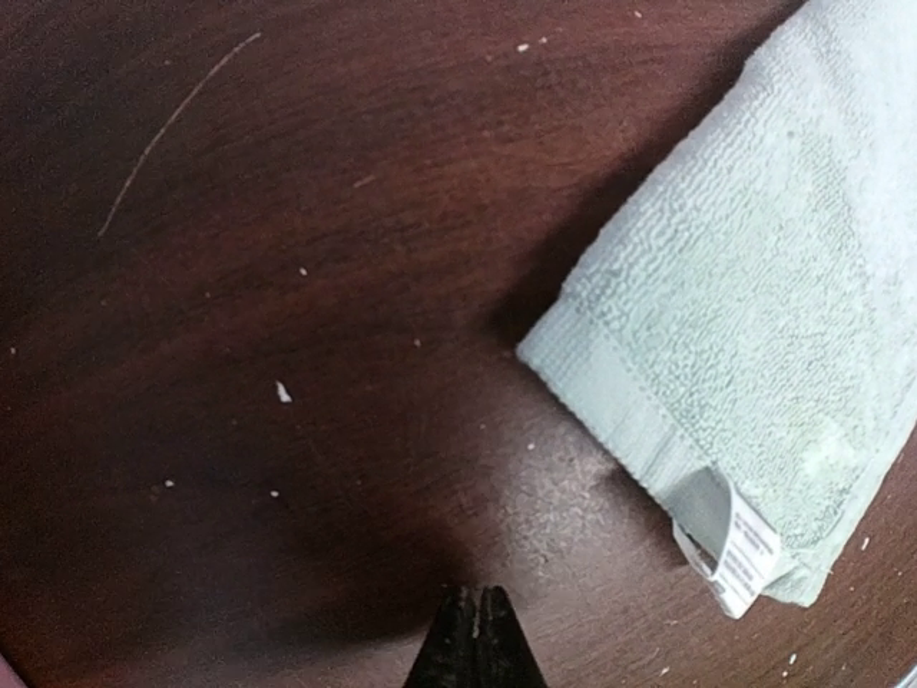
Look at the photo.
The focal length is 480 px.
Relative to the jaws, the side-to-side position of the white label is 55 millimetres to the right.
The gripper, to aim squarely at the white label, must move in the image up.
